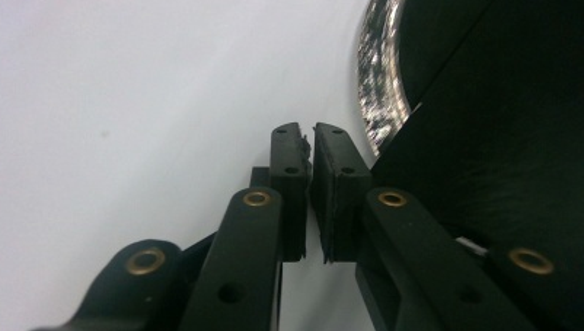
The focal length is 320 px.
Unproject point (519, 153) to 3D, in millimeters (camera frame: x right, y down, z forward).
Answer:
(72, -4, 101)

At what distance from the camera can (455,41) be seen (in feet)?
0.39

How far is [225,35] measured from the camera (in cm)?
14.3

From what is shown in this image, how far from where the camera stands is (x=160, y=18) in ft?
0.50

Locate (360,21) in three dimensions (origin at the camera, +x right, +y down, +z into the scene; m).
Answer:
(0.030, -0.063, 0.137)

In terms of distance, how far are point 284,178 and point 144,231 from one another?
67 mm

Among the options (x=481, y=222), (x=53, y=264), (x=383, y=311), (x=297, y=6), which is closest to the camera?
(x=383, y=311)

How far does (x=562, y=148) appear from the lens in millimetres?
97

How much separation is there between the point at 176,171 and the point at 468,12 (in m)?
0.13

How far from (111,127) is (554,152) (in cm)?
16.2

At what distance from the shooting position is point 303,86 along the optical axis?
12.9 cm

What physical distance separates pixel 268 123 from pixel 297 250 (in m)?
0.06

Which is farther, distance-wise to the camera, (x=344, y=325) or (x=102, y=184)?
(x=102, y=184)

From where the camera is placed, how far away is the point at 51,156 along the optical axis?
0.13 m

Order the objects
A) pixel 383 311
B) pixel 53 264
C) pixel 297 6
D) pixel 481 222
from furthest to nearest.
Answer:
pixel 297 6 > pixel 53 264 > pixel 481 222 > pixel 383 311

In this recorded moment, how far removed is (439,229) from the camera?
0.07m

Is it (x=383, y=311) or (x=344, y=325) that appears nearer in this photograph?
(x=383, y=311)

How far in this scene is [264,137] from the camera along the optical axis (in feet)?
0.40

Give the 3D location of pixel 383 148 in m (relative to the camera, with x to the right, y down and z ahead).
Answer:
(0.029, -0.006, 0.102)

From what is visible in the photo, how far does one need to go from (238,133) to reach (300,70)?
0.122ft

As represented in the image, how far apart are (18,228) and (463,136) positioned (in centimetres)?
16.7

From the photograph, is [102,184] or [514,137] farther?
[102,184]

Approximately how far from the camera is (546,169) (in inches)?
3.83
